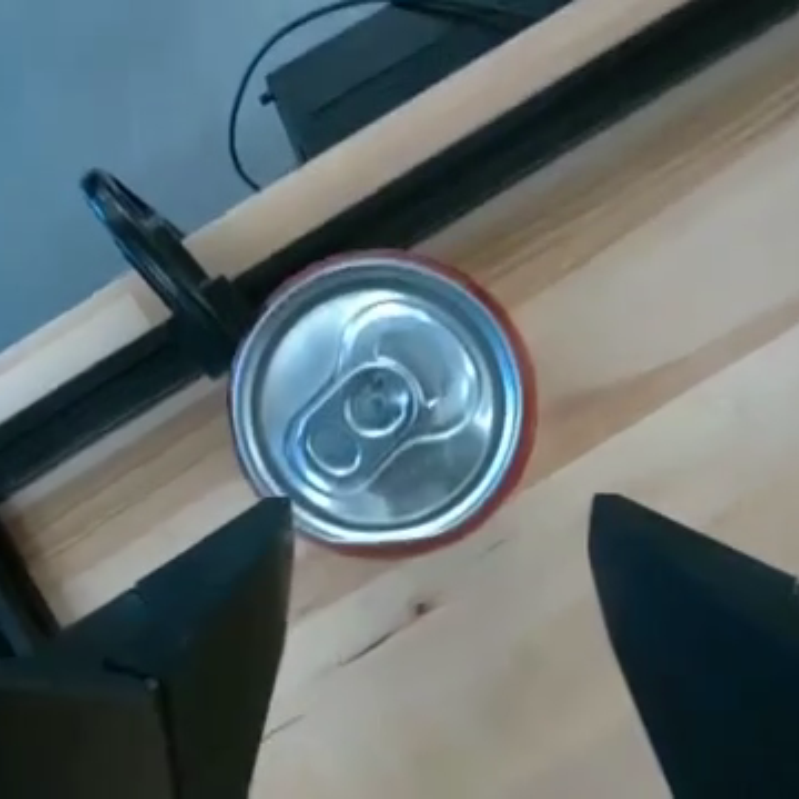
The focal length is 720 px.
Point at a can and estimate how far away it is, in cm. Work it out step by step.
Position in the image: (380, 396)
Opposite edges: (231, 399), (529, 399)
Span in the image = 529 - 231 = 298 px
Actual span ≈ 5.7 cm
Distance from the camera = focal length × actual span / span in the image = 720 × 5.7 / 298 = 13.8 cm
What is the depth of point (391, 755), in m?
0.256
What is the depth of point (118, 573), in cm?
25.9
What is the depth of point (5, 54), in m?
1.094
